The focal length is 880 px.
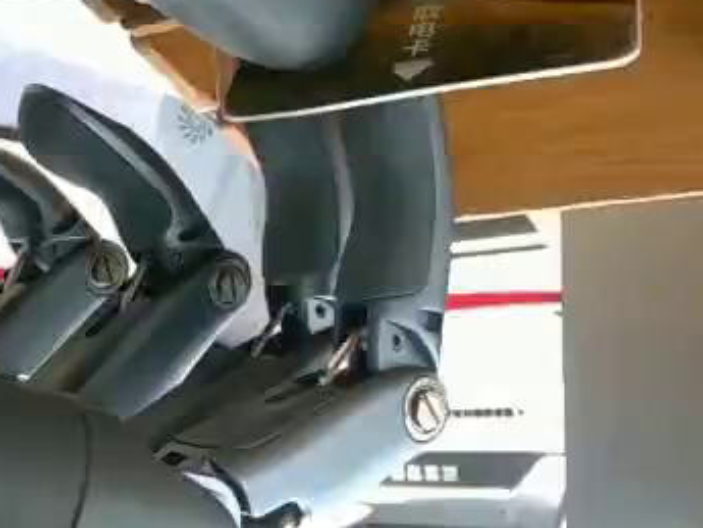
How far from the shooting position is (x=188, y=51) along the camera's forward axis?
0.502ft

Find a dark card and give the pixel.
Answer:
[465,27]

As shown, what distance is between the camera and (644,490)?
12.40 inches

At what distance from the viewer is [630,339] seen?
0.33 meters

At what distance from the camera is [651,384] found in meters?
0.32

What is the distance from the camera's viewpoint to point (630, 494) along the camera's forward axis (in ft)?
1.04

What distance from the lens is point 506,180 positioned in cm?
16.3

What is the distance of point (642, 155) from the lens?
153 mm

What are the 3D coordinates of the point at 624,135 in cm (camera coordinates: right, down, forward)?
(4.8, -2.3, 15.5)

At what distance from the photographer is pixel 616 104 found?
0.16 m

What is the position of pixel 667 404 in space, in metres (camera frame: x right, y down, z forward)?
(0.114, 0.051, 0.319)
